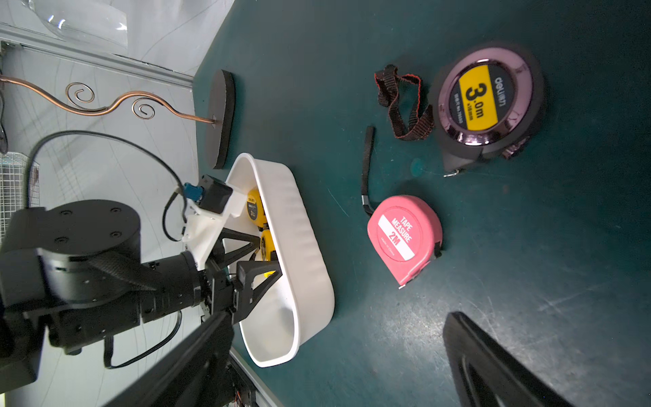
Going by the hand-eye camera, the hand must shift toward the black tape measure up.
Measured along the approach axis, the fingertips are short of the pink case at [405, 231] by 0.09 meters.
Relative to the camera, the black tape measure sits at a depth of 0.13 meters.
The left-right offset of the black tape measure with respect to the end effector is 0.09 meters right.
